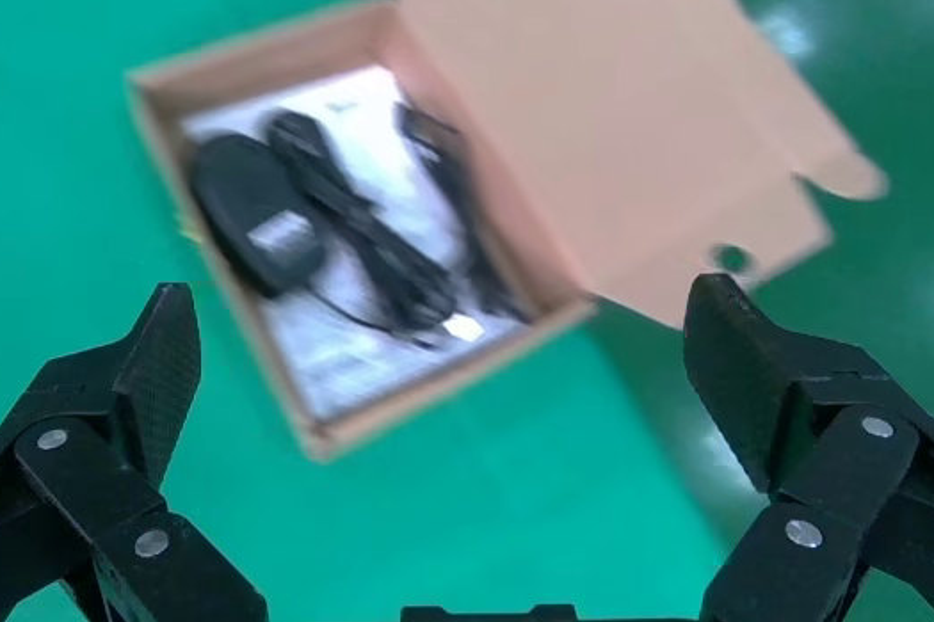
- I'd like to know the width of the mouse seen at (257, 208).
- around 5.5 centimeters
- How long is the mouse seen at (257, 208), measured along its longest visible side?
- around 10.3 centimeters
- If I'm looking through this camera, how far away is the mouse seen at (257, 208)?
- around 44.7 centimeters
